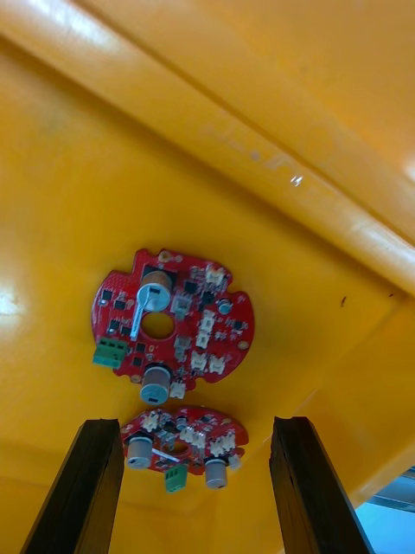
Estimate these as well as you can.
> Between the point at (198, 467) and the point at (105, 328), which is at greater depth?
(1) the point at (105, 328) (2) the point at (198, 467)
(2)
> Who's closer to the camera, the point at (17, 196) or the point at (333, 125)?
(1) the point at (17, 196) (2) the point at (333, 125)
(2)
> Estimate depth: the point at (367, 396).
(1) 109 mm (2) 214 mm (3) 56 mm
(2)
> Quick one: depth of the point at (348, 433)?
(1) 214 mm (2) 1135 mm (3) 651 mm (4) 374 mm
(1)
